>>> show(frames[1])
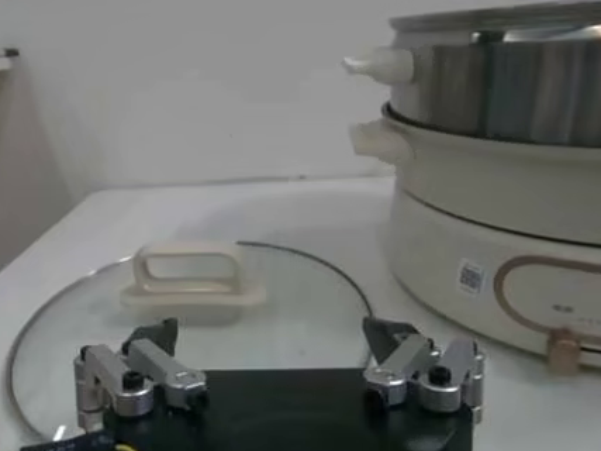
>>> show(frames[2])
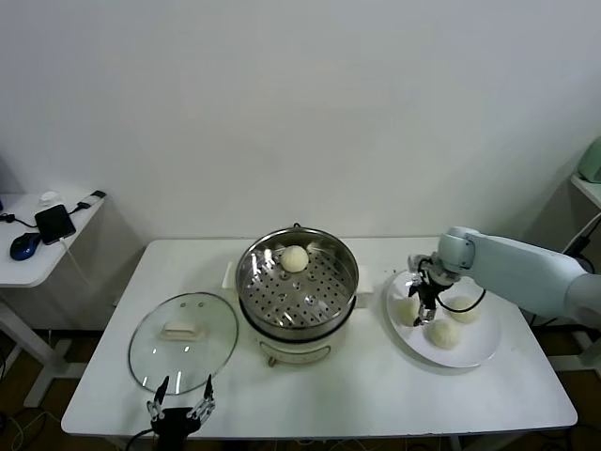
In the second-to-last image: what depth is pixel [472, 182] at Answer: About 316 millimeters from the camera.
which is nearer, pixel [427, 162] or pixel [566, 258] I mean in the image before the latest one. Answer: Pixel [566, 258] is closer to the camera.
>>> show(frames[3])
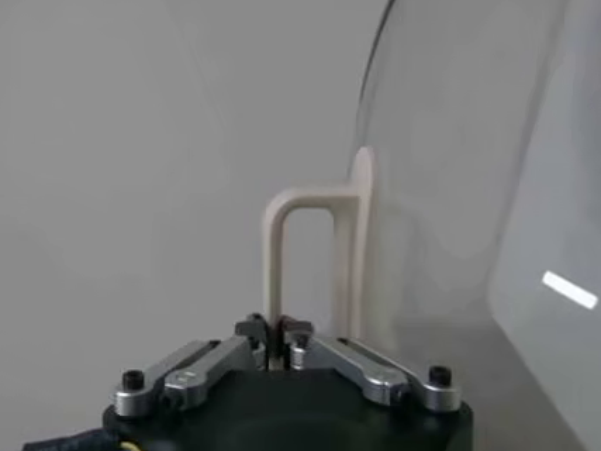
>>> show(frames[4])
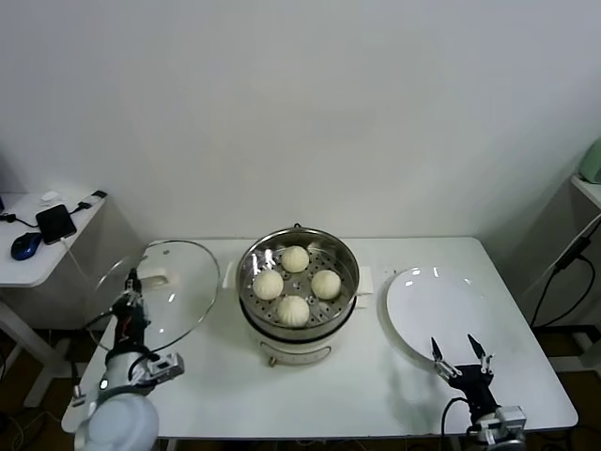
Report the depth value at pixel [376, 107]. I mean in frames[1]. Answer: Roughly 689 millimeters.
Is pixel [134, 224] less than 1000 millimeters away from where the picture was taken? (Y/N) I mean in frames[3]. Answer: Y
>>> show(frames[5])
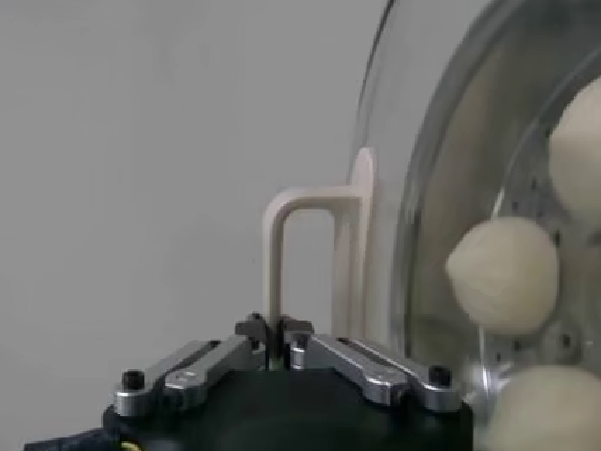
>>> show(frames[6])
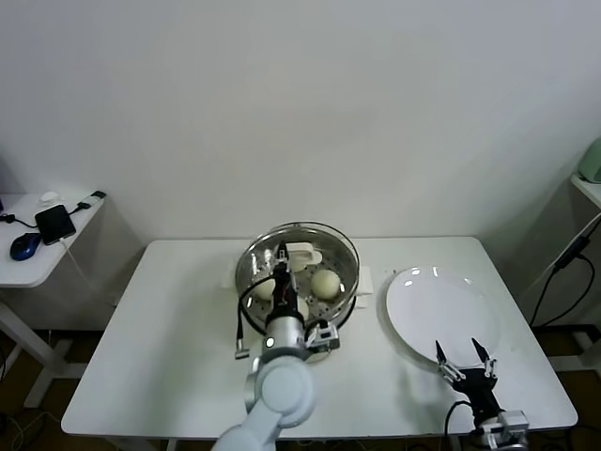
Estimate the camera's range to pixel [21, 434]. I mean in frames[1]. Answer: Depth: 270 millimeters.
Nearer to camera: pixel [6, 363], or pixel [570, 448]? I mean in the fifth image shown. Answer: Pixel [570, 448] is closer to the camera.
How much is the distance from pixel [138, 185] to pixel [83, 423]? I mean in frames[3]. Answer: Roughly 416 millimeters in a straight line.
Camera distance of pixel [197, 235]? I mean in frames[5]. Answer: 535 millimeters from the camera.
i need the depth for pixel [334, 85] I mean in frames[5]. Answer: Pixel [334, 85] sits about 515 millimeters away.
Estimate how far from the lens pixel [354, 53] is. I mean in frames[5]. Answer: 511 millimeters from the camera.
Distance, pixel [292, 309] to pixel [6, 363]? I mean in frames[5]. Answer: About 367 millimeters.
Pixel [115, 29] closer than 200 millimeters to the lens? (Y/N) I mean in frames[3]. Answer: N
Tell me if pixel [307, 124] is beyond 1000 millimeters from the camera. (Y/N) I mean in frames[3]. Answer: N
